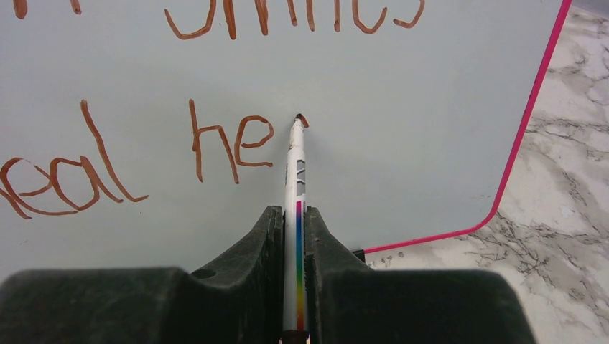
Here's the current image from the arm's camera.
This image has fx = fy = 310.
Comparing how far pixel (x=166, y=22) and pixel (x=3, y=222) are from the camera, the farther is pixel (x=3, y=222).
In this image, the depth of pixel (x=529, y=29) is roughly 7.2 inches.
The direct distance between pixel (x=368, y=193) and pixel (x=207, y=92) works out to 5.3 inches.
